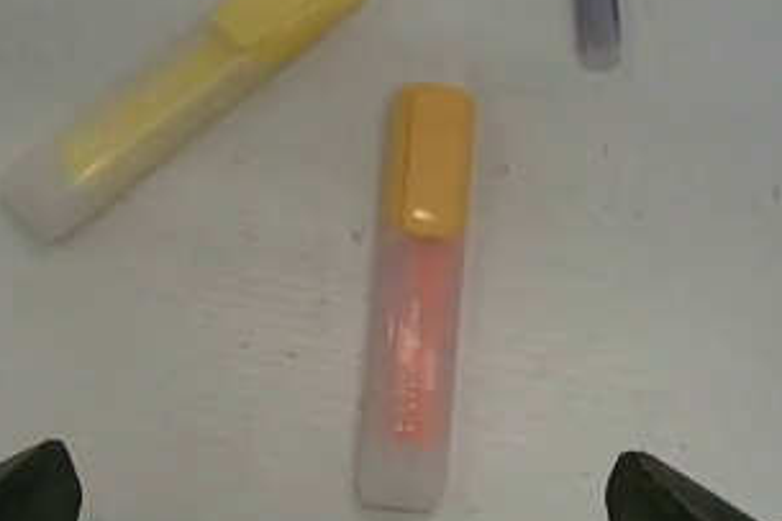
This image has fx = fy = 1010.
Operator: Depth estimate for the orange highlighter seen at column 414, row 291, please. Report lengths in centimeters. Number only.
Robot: 27.3
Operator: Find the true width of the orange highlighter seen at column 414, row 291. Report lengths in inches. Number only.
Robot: 0.9
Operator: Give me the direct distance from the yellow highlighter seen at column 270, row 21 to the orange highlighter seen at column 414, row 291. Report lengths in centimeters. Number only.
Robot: 8.3
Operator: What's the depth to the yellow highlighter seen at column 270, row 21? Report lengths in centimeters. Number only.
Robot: 27.4
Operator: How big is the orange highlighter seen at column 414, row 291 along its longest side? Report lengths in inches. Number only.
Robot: 4.6
